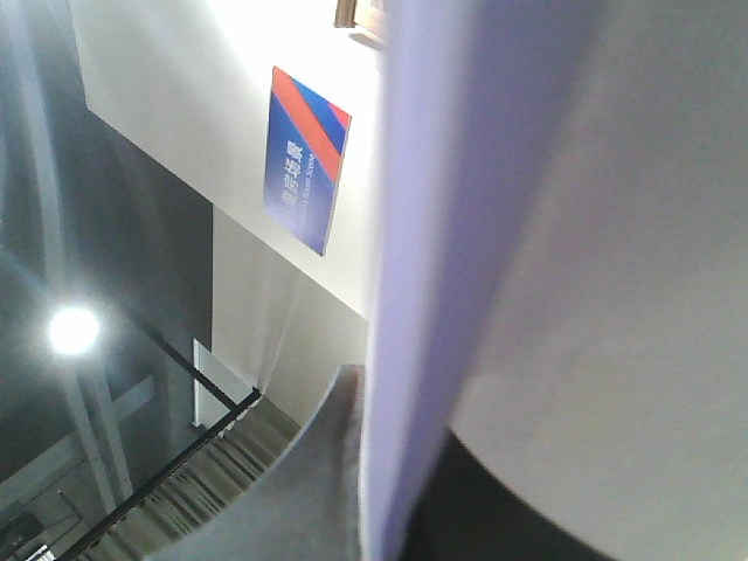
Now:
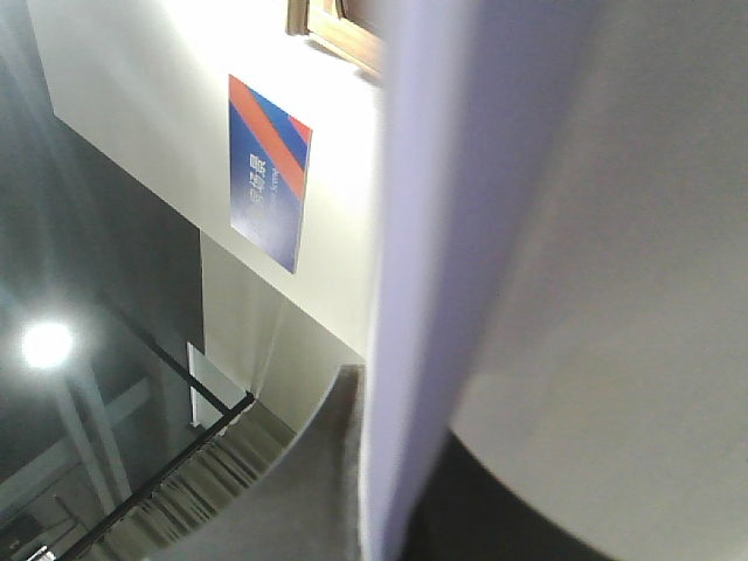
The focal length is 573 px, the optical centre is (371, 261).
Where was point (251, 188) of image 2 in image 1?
[286, 174]
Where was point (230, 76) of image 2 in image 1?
[275, 68]
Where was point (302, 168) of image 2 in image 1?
[339, 153]
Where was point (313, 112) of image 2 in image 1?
[354, 100]
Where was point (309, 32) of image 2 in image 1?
[355, 24]
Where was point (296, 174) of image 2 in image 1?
[332, 159]
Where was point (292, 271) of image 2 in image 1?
[321, 253]
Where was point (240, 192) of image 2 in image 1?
[274, 177]
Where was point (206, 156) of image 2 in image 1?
[242, 144]
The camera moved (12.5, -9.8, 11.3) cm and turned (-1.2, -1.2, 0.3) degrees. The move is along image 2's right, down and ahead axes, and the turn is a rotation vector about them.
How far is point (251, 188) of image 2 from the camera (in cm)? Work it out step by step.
Match in image 1: (286, 174)
Lens distortion: small
With the camera's turn undone = (286, 174) rotated by (1.2, 1.2, -0.3) degrees = (297, 162)
Shift in x = 297 - 251 = 46 px
Pixels from centre = 297 - 371 = -74 px
Depth = (focal length · move right - pixels from centre · move ahead) / shift = (573 · 12.5 - (-74) · 11.3) / 46 = (7162.5 - (-836.2)) / 46 = 7998.7 / 46 = 173.9 cm
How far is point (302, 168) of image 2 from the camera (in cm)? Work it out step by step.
Match in image 1: (339, 153)
Lens distortion: small
With the camera's turn undone = (339, 153) rotated by (1.2, 1.2, -0.3) degrees = (350, 141)
Shift in x = 350 - 302 = 48 px
Pixels from centre = 350 - 371 = -21 px
Depth = (focal length · move right - pixels from centre · move ahead) / shift = (573 · 12.5 - (-21) · 11.3) / 48 = (7162.5 - (-237.3)) / 48 = 7399.8 / 48 = 154.2 cm
